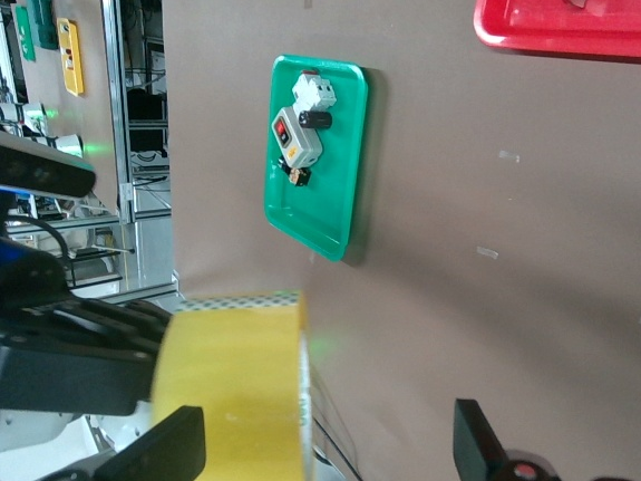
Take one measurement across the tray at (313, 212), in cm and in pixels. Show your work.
Physical size ~ 33.0 cm
Edge pixels: (300, 241), (323, 60)
Size in pixels = sqrt((323 - 300)**2 + (241 - 60)**2) = 182 px
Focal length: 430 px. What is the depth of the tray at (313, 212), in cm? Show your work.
Distance from the camera = focal length * physical size / size in pixels = 430 * 33.0 / 182 = 78.0 cm
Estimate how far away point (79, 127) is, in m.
2.312
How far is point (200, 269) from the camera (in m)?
1.354
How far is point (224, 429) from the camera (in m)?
0.152
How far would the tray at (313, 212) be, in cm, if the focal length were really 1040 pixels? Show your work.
Distance from the camera = focal length * physical size / size in pixels = 1040 * 33.0 / 182 = 188.6 cm
